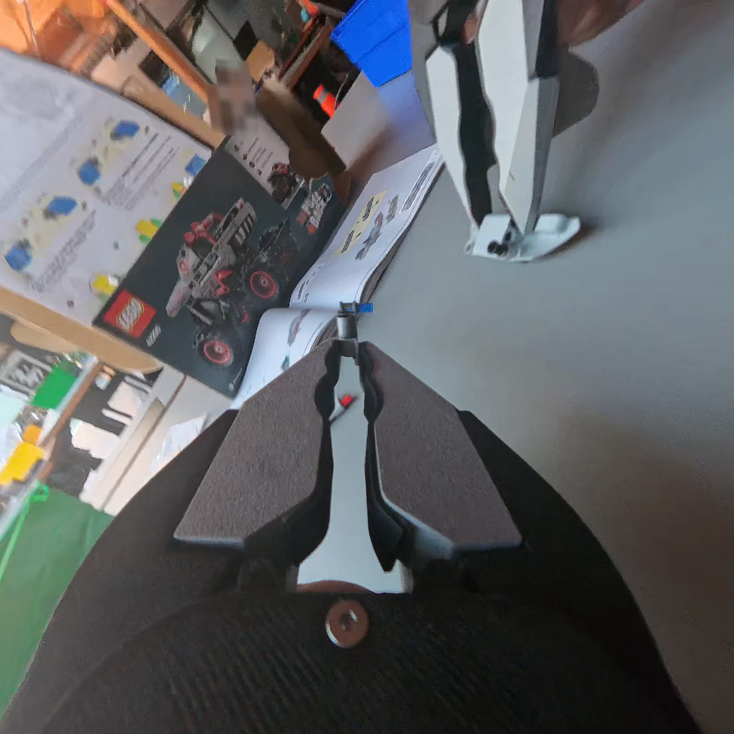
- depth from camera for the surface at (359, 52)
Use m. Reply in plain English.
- The distance from the camera to the surface at (359, 52) is 0.579m.
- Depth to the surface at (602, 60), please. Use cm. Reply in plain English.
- The range from the camera to the surface at (602, 60) is 24.8cm.
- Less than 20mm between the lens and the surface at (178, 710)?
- No
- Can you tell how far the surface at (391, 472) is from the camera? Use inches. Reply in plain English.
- The distance from the camera to the surface at (391, 472) is 3.0in.
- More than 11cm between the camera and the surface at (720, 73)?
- Yes
